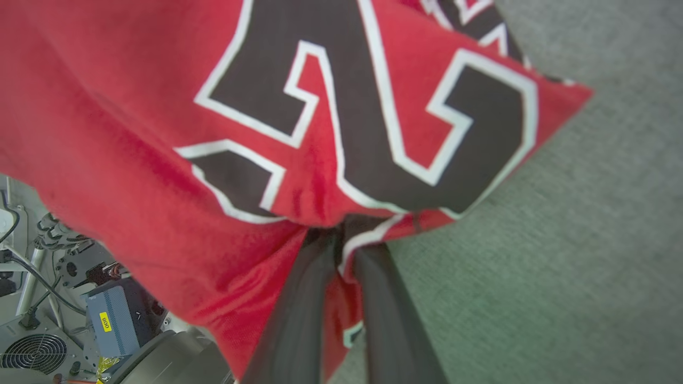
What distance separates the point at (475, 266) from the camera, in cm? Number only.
8.0
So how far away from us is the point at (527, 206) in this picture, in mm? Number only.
73
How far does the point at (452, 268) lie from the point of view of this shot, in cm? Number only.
8.2
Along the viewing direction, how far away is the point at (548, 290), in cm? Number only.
7.6
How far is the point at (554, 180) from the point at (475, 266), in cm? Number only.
3.3
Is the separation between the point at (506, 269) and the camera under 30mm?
no
